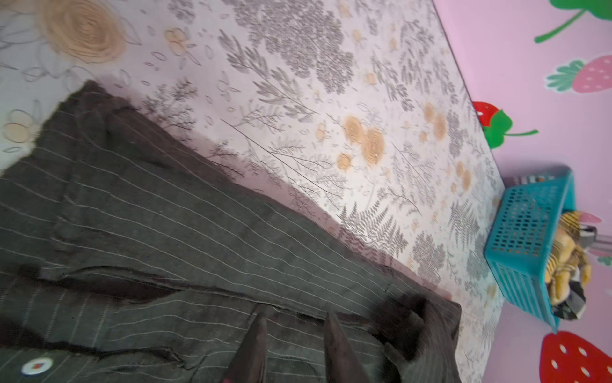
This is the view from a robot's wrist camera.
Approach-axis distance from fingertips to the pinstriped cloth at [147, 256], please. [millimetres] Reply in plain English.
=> Approx. 58 millimetres.
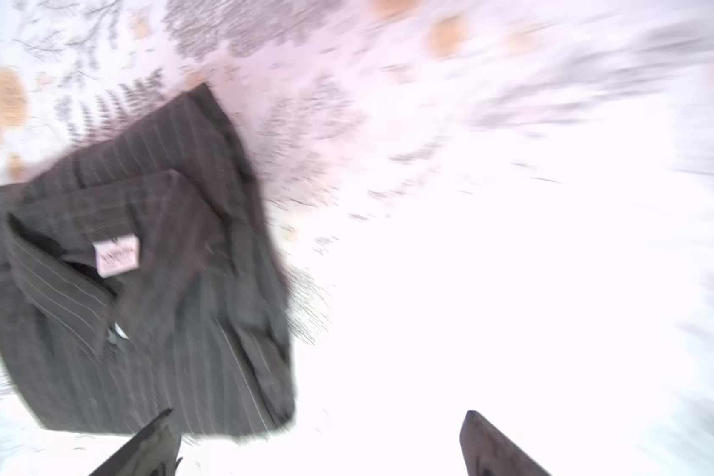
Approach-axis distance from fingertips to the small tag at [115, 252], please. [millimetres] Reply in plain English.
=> Approx. 118 millimetres.
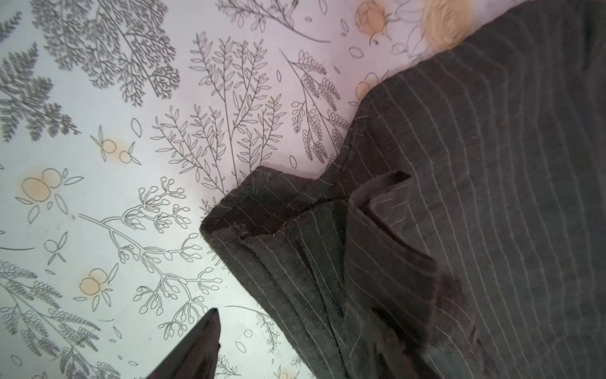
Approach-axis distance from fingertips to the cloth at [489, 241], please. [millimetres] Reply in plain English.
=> Approx. 62 millimetres.
